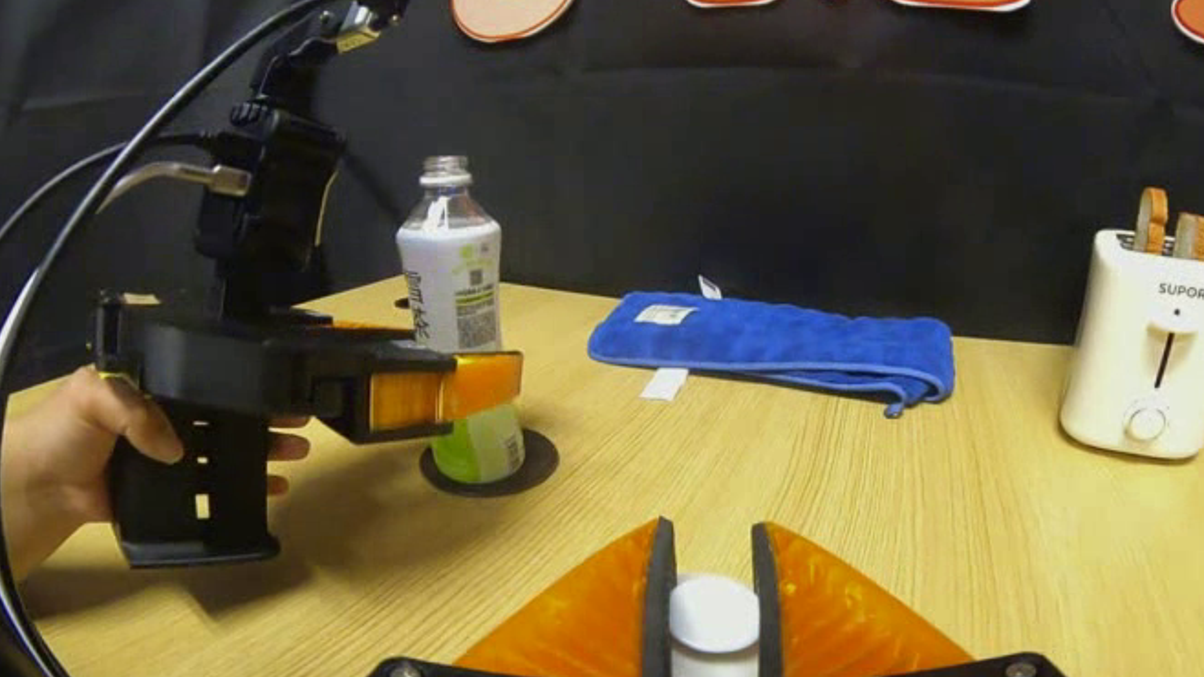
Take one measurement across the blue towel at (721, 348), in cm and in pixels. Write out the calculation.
Real size ≈ 34.4 cm
Endpoints: (592, 336), (952, 372)
Size in the image = √((952 − 592)² + (372 − 336)²) = 362 px
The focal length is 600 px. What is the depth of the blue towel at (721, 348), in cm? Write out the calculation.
Depth = focal length × real size / size in the image = 600 × 34.4 / 362 = 57.0 cm
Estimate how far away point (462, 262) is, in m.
0.270
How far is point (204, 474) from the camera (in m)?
0.172
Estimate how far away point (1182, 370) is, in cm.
31.3
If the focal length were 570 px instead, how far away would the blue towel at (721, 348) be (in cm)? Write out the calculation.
Depth = focal length × real size / size in the image = 570 × 34.4 / 362 = 54.2 cm
